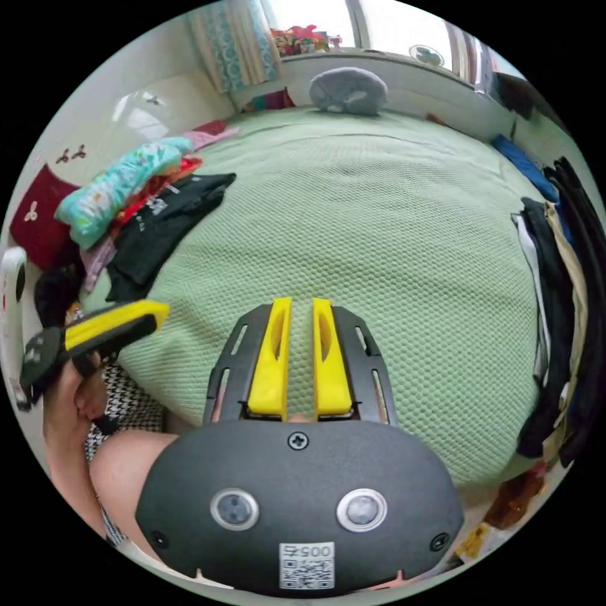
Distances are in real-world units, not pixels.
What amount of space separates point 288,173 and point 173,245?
269 mm

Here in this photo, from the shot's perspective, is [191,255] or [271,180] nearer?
[191,255]

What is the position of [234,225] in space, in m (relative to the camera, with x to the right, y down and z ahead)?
(-0.115, -0.131, 0.257)

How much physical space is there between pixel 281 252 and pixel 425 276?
179 millimetres

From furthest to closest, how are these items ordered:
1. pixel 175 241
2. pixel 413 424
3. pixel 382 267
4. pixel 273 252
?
pixel 175 241, pixel 273 252, pixel 382 267, pixel 413 424

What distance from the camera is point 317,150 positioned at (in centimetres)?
34.3

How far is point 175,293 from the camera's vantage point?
8.81 inches

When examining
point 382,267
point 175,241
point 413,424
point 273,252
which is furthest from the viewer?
point 175,241

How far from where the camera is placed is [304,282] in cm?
19.9

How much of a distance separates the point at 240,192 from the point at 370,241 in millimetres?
274

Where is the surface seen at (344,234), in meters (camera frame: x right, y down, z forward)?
(0.052, -0.093, 0.216)

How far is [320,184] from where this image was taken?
0.271 meters

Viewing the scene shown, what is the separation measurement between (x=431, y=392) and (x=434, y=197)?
0.314 meters

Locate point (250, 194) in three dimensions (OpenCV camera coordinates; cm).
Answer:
(-10.3, -21.4, 29.0)

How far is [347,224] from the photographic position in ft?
0.734

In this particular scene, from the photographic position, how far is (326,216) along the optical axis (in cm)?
23.6

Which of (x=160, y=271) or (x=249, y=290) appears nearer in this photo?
(x=249, y=290)

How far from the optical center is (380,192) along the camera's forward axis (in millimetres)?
248

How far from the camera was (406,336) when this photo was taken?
15.7cm

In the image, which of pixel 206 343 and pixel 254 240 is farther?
pixel 254 240

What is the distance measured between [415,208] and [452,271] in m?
0.126

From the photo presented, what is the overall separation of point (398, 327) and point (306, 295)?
0.339 ft

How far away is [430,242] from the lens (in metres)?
0.193
